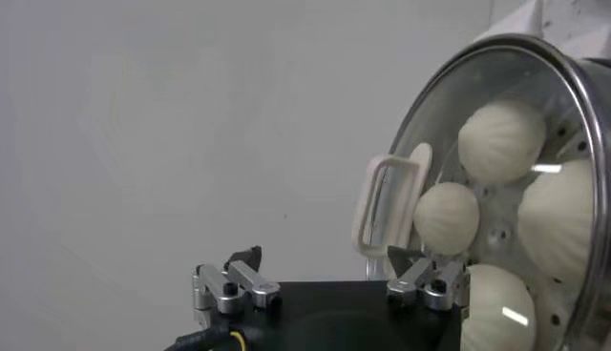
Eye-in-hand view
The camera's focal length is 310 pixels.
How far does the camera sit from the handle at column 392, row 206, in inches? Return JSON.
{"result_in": 15.0}
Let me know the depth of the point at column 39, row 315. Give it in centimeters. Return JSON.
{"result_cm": 54.4}
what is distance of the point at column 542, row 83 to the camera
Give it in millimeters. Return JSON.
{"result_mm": 257}
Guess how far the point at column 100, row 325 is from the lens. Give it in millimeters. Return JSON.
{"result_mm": 555}
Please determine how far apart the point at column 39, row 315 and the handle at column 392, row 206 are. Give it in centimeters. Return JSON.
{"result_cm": 63.0}
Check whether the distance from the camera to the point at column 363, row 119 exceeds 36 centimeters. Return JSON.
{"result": true}
